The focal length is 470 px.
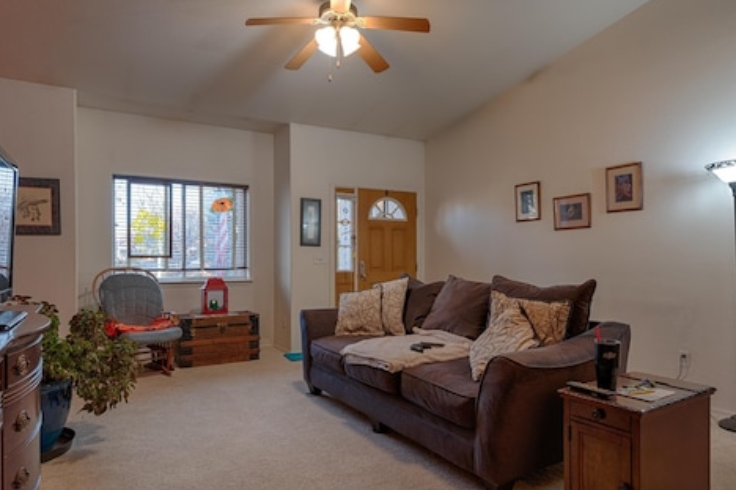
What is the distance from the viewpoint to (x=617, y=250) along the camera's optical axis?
13.6ft

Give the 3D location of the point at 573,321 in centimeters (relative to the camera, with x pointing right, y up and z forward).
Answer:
(118, -44, 271)

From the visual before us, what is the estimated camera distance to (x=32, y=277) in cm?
408

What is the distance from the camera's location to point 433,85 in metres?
4.98

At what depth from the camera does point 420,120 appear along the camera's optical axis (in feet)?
19.0

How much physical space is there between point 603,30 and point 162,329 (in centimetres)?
490

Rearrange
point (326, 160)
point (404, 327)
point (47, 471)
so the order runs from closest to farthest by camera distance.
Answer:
point (47, 471)
point (404, 327)
point (326, 160)

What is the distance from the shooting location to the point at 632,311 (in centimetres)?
402

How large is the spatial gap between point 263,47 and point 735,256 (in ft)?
13.0

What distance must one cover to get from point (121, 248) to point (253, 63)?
8.10ft

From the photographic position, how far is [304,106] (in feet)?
16.9

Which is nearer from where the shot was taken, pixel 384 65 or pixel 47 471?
pixel 47 471

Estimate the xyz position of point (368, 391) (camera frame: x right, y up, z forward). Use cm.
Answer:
(0, -97, 305)

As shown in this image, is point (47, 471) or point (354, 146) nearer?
point (47, 471)

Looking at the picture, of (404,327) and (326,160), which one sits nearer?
(404,327)

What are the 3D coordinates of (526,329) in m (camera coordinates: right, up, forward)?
(0.88, -0.47, 2.62)

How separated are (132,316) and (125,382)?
2.16 metres

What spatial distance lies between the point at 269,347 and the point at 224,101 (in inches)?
113

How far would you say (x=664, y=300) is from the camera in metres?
3.80

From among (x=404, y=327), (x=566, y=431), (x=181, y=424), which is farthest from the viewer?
(x=404, y=327)

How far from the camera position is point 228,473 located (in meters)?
2.43

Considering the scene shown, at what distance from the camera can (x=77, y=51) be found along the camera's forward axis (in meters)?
3.78

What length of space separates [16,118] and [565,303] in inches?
181
